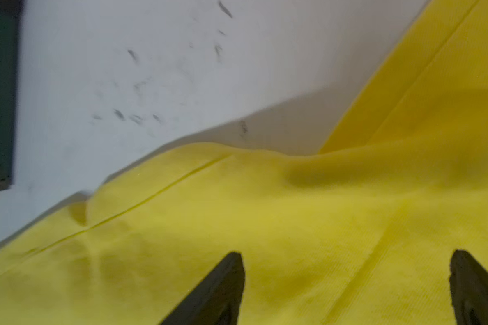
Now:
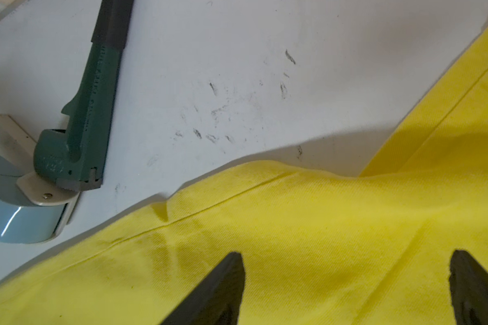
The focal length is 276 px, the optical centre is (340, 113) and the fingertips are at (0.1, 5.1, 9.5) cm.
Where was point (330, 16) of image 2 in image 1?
out of view
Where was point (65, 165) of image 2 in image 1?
out of view
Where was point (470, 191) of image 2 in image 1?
[456, 164]
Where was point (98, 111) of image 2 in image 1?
out of view
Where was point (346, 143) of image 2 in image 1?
[299, 114]
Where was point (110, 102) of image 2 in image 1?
[9, 82]
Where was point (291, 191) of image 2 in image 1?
[227, 179]
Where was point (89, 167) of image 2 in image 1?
out of view
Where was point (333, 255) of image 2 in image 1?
[290, 254]
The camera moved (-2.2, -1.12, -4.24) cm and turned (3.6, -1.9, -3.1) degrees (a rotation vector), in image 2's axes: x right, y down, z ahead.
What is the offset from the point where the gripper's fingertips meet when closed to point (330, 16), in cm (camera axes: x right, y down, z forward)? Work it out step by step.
In image 1: out of view, so can't triangulate
Depth by eye ≈ 20.5 cm
Right of the camera ≈ -0.7 cm
Down from the camera ≈ -6.7 cm
Offset = (right, down, depth) - fingertips = (-0.7, -6.7, 20.5) - (0.1, 5.1, 9.5) = (-0.8, -11.8, 11.0) cm
Would the fingertips close on that exact spot? no
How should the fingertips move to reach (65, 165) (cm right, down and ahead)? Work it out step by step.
In image 1: out of view, so can't triangulate
Depth by eye ≈ 23.2 cm
Right of the camera ≈ -23.2 cm
Down from the camera ≈ 4.1 cm
Offset = (right, down, depth) - fingertips = (-23.2, 4.1, 23.2) - (0.1, 5.1, 9.5) = (-23.3, -1.0, 13.7) cm
Would the fingertips close on that exact spot? no
